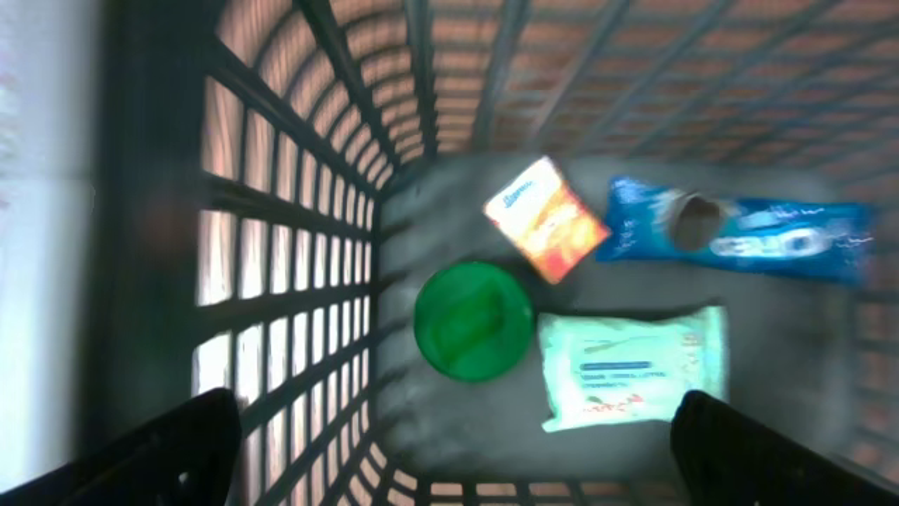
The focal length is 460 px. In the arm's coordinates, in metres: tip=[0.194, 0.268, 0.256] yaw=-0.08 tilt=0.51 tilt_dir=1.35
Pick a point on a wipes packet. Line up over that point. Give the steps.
Wipes packet: pixel (622, 364)
Spot straight below the gripper: (429, 330)
Offset right in the image: about 0.137 m
Offset up in the image: about -0.030 m
Image right, in the arm's axes = (cos(yaw), sin(yaw)) = (cos(-0.08), sin(-0.08)) = (0.997, -0.080)
Image up, in the arm's axes = (-sin(yaw), cos(yaw)) = (0.080, 0.997)
Move = offset right * image right + offset up * image up = 0.137 * (0.997, -0.080) + (-0.030) * (0.080, 0.997) = (0.134, -0.041) m
Target = tip + move = (0.194, 0.268) + (0.134, -0.041) = (0.328, 0.227) m
Length of the move = sqrt(0.134^2 + (-0.041)^2) = 0.140 m
Lined up to begin with (within 0.02 m)? 0.140 >= 0.02, so no
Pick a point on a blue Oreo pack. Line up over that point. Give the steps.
Blue Oreo pack: pixel (781, 238)
Spot straight below the gripper: (429, 330)
Offset right in the image: about 0.254 m
Offset up in the image: about 0.059 m
Image right, in the arm's axes = (cos(yaw), sin(yaw)) = (cos(-0.08), sin(-0.08)) = (0.997, -0.080)
Image up, in the arm's axes = (-sin(yaw), cos(yaw)) = (0.080, 0.997)
Move = offset right * image right + offset up * image up = 0.254 * (0.997, -0.080) + 0.059 * (0.080, 0.997) = (0.258, 0.039) m
Target = tip + move = (0.194, 0.268) + (0.258, 0.039) = (0.452, 0.307) m
Length of the move = sqrt(0.258^2 + 0.039^2) = 0.261 m
Lined up to begin with (within 0.02 m)? 0.261 >= 0.02, so no
